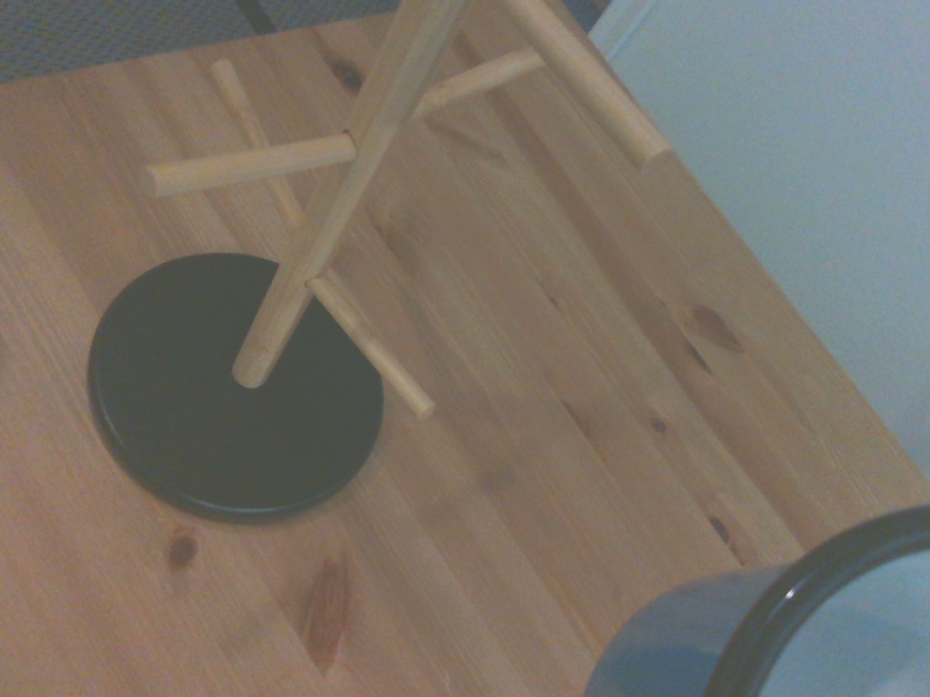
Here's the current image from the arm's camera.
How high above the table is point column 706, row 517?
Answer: 0 millimeters
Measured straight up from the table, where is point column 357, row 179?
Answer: 195 millimeters
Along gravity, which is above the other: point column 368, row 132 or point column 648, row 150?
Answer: point column 648, row 150
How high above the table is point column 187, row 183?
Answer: 216 millimeters
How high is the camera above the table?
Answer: 436 millimeters
